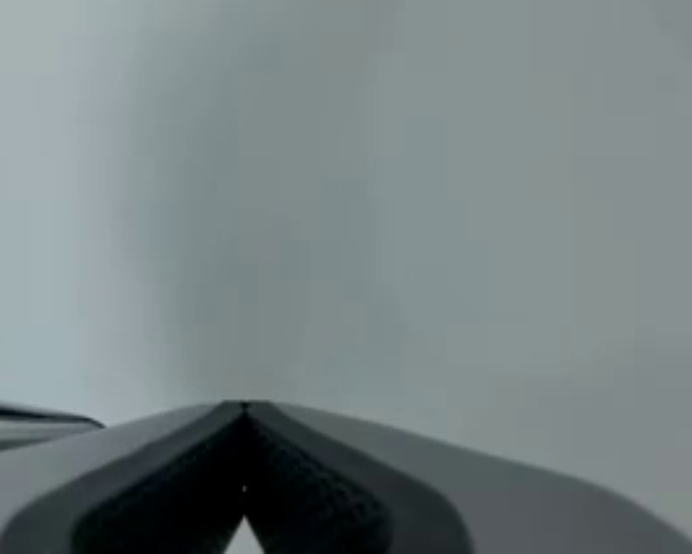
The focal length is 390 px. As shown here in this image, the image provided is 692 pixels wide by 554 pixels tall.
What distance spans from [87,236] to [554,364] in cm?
39.3

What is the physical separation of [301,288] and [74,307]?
0.922 feet

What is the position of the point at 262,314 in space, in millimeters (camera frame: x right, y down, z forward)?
(-57, 27, 270)

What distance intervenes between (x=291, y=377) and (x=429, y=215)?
0.14 meters

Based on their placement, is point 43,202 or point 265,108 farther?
point 43,202

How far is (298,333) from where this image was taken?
0.26 meters

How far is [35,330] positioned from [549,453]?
0.54 m

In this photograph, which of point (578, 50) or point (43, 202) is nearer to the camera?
point (578, 50)

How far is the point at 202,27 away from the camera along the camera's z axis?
9.53 inches

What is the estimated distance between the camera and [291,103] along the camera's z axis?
0.763 ft

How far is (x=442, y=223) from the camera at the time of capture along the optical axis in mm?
218

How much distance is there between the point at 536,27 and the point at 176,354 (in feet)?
1.11

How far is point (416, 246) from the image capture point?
0.23m

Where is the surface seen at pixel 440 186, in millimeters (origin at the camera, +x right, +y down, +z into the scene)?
(52, -48, 214)

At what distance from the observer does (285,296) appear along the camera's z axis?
26.0cm

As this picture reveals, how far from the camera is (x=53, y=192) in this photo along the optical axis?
1.125ft

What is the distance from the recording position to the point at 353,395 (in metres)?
0.26

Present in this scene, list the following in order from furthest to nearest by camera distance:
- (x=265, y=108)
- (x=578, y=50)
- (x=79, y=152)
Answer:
(x=79, y=152)
(x=265, y=108)
(x=578, y=50)

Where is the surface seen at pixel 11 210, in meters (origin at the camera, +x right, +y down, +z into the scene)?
(-0.432, -0.073, 0.389)

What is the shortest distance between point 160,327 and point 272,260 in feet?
0.43

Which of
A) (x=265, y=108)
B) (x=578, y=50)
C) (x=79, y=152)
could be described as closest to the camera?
(x=578, y=50)

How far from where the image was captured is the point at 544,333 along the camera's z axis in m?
0.21

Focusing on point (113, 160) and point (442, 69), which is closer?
point (442, 69)
